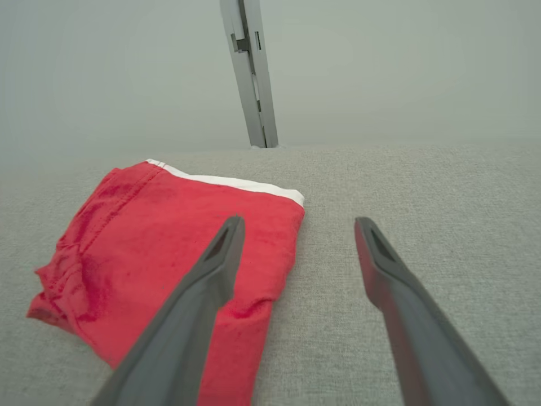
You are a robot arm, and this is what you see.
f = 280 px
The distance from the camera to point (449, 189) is 27.6 cm.
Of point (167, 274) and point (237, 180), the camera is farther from point (237, 180).
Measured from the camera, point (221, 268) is 8.2 cm away.
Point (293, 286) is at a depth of 20.8 cm.
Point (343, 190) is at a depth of 29.6 cm.
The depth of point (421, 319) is 6.4 cm.
